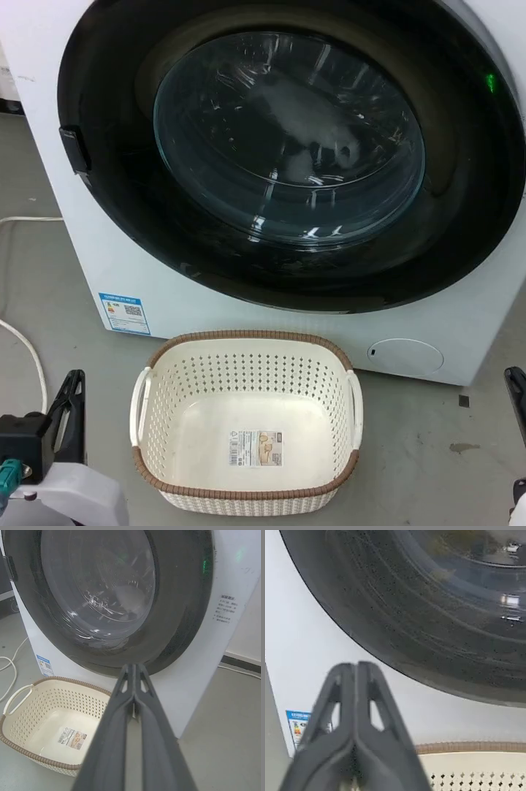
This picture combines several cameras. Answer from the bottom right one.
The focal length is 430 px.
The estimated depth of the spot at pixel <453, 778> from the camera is 22.7 inches.
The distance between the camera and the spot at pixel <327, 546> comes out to 16.4 inches.
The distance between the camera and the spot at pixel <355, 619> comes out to 18.0 inches.
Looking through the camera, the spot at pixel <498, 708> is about 22.2 inches away.
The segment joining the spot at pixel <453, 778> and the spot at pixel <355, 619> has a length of 10.5 inches.
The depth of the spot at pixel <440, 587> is 18.6 inches.
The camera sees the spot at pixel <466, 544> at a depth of 18.5 inches.
